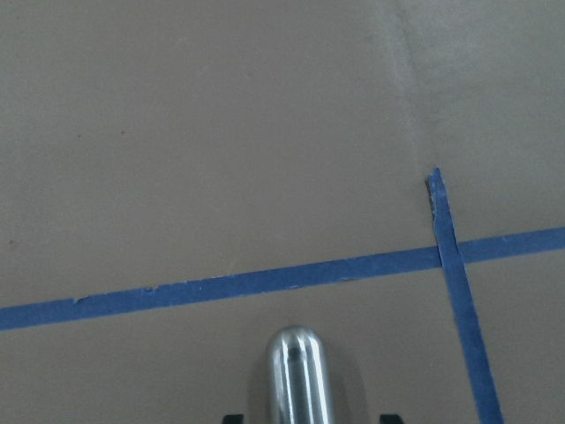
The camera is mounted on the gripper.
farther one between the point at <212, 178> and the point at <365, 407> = The point at <212, 178>
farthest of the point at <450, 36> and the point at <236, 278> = The point at <450, 36>
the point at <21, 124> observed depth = 20.2 cm
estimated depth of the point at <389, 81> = 20.8 cm
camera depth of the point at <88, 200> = 19.3 cm
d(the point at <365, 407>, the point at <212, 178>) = 12.1 cm
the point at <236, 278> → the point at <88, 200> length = 7.9 cm
